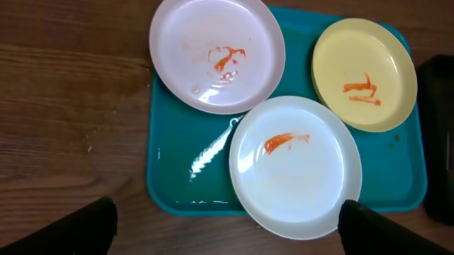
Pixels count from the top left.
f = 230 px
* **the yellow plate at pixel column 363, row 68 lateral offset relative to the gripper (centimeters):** 22 to the right
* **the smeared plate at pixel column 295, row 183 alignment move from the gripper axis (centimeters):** 9 to the right, 13 down
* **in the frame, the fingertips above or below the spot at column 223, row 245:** above
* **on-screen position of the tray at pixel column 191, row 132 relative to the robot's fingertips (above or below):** above
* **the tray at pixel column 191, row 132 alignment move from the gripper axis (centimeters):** 5 to the left, 7 down
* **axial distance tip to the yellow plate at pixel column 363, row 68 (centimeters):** 31
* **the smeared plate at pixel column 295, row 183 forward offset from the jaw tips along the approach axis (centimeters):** 18
